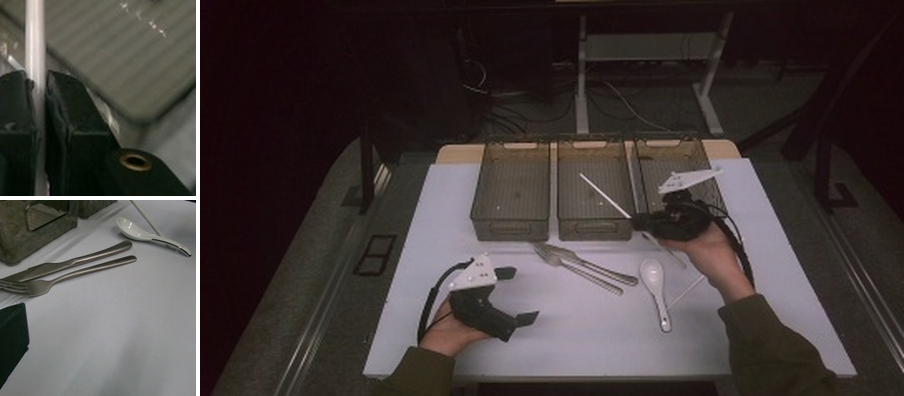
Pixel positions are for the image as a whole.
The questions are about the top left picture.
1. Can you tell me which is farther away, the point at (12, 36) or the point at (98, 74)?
the point at (98, 74)
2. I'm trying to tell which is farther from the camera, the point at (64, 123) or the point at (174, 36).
the point at (174, 36)
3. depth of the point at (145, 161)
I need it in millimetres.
roughly 75 millimetres
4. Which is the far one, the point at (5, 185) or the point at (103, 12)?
the point at (103, 12)
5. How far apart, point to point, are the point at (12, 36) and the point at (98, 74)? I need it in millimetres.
roughly 81 millimetres
